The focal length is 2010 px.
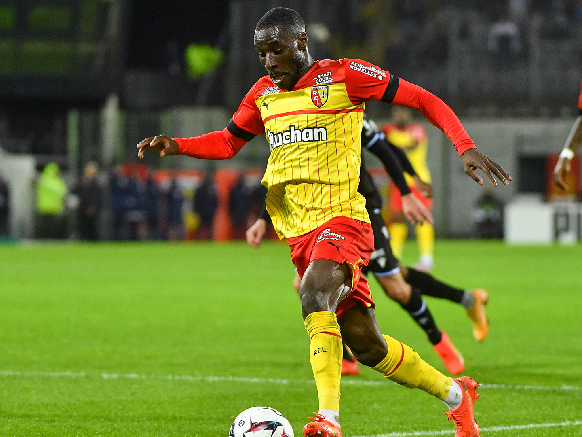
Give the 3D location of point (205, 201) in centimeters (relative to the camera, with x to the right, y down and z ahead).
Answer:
(-234, -47, 5510)

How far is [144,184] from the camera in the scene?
182 feet

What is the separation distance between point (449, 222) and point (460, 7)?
350 inches

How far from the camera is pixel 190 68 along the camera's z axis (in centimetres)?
7312

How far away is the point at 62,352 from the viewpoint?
15332 millimetres

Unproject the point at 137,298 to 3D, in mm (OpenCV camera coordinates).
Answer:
(-1842, 956, 24123)

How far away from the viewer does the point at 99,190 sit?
53330 millimetres

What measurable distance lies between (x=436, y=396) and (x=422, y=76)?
5235 centimetres

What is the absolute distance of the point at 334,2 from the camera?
2583 inches

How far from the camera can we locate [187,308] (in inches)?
870

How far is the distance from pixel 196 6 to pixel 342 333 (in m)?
71.1

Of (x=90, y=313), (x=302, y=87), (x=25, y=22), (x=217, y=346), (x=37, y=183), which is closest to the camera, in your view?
(x=302, y=87)

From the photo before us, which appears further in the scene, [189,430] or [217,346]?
[217,346]

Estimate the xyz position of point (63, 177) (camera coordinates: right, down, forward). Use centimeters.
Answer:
(-683, -123, 6054)

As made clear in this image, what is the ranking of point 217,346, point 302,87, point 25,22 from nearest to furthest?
point 302,87 < point 217,346 < point 25,22

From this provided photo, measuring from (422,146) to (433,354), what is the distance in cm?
1504

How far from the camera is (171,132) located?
2335 inches

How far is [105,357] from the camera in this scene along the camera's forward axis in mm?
14740

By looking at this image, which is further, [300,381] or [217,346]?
[217,346]

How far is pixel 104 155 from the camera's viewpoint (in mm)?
59087

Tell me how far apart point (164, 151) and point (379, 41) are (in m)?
53.7

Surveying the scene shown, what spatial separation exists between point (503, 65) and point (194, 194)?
1157 centimetres

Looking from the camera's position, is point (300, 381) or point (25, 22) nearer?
point (300, 381)
